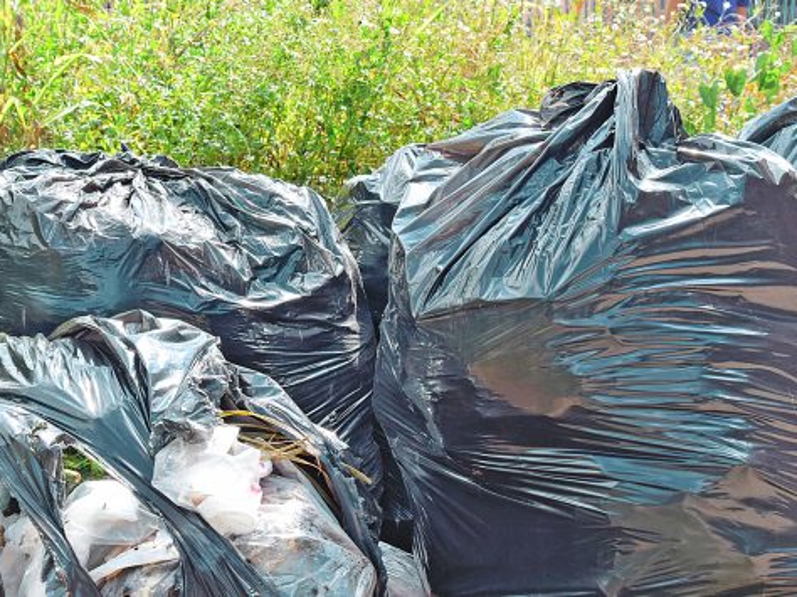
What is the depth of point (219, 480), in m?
1.740
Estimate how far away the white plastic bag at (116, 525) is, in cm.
178.6
